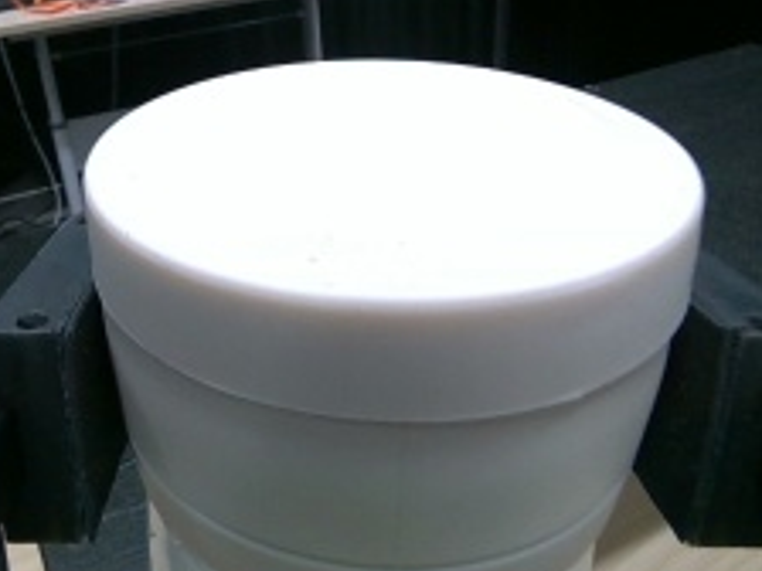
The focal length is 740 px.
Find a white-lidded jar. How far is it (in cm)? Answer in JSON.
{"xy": [396, 232], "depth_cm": 6.3}
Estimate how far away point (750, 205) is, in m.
0.267
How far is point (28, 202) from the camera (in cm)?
217.4
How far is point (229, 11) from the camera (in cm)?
196.3
